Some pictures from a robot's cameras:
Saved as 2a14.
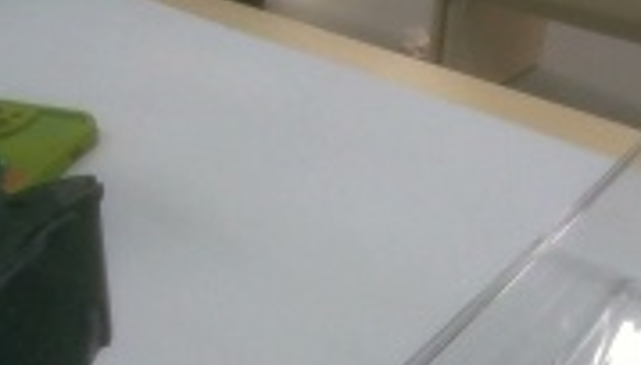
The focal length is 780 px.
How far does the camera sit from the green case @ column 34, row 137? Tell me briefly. That's 40.6 cm.
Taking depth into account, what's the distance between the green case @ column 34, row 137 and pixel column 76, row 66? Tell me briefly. The distance is about 12.6 cm.
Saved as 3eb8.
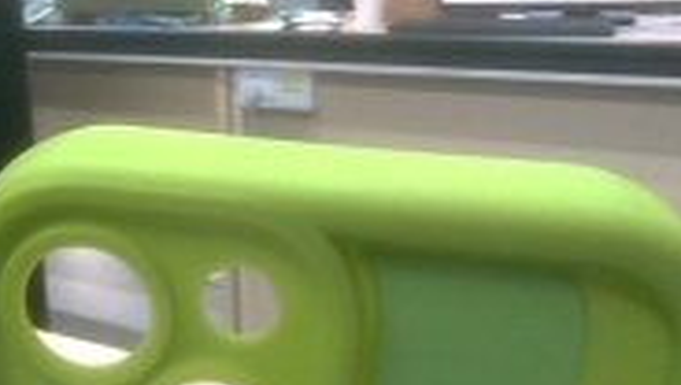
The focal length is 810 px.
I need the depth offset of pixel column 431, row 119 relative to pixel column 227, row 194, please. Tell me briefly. That's about 154.7 cm.
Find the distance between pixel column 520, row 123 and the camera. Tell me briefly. It's about 156.9 cm away.
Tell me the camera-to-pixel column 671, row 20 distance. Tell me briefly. Somewhere near 171.9 cm.
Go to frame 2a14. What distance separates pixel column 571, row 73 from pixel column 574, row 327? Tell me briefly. Around 209.4 cm.
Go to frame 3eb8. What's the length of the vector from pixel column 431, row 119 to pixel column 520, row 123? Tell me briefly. Straight line: 16.5 cm.
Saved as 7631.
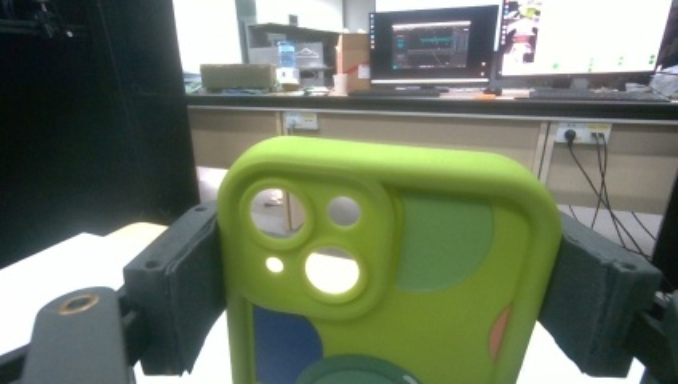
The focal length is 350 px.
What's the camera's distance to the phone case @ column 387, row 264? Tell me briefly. Maybe 8.0 cm.
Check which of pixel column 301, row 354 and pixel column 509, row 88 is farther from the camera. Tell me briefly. Pixel column 509, row 88.
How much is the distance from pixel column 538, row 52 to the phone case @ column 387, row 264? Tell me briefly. approx 184.3 cm
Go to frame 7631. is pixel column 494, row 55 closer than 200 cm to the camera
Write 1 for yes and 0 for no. 1
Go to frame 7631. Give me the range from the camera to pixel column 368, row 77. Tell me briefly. About 185.0 cm from the camera.
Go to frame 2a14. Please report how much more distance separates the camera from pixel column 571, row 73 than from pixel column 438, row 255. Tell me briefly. Pixel column 571, row 73 is 191.7 cm farther back.
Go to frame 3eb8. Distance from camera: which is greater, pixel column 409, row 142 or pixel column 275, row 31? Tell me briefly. I think pixel column 409, row 142.
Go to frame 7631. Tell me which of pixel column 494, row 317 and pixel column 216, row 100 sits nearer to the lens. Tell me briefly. Going with pixel column 494, row 317.
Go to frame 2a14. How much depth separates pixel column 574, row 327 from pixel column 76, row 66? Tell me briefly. Close to 20.9 cm.
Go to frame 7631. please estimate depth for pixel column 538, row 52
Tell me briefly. Depth: 155.8 cm.
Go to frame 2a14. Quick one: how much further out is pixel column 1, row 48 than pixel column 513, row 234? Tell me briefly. 17.1 cm more distance.
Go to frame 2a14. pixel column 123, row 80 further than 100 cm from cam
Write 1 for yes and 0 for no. 0
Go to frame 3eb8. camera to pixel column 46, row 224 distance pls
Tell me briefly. About 7.6 cm from the camera.
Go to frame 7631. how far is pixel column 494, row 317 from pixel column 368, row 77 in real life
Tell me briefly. Just about 188.4 cm.
